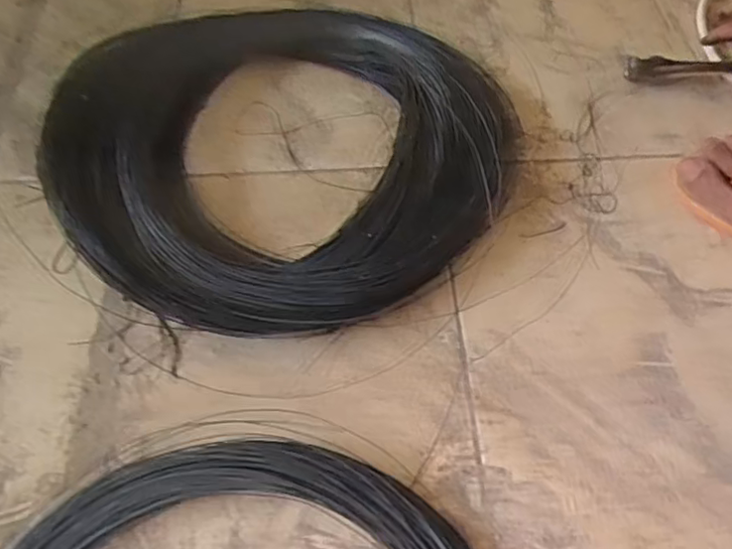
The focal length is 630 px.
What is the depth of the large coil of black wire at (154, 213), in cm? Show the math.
Opposite edges: (36, 165), (511, 165)
Physical size ≈ 36.4 cm
Apparent size = 511 - 36 = 475 px
Distance = focal length * physical size / apparent size = 630 * 36.4 / 475 = 48.3 cm
